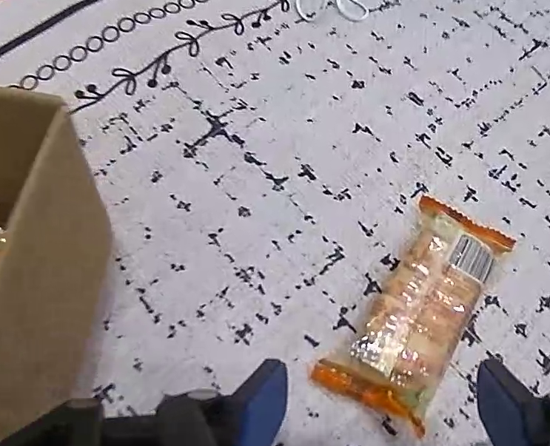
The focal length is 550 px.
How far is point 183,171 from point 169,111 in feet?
0.13

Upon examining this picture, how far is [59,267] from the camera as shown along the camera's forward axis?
0.17 m

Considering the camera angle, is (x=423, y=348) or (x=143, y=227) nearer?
(x=423, y=348)

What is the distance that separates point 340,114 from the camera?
0.29 m

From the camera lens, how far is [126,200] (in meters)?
0.26

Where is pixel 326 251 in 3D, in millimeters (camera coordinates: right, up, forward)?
(23, -13, 252)

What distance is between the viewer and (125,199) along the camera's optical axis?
0.26 m

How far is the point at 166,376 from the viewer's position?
8.65 inches

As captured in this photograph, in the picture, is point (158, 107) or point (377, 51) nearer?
point (158, 107)

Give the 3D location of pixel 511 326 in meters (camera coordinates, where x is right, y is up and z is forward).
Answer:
(0.113, -0.050, 0.245)

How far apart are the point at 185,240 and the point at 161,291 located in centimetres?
2.7

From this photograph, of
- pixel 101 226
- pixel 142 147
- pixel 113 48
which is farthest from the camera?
pixel 113 48

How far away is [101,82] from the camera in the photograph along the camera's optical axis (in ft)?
0.94

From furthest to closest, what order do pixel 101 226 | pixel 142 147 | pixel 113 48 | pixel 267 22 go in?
pixel 267 22, pixel 113 48, pixel 142 147, pixel 101 226

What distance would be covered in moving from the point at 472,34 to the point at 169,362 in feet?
0.92

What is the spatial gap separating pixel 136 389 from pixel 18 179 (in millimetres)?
95

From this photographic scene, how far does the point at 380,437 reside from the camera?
0.700 feet

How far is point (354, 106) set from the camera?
0.967 ft

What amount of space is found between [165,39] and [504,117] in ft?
0.68

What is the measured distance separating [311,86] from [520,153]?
5.03 inches

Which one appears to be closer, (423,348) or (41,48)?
(423,348)

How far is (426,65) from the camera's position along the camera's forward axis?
12.64 inches

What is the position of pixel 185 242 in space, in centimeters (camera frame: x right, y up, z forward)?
(-4.1, -0.9, 25.0)
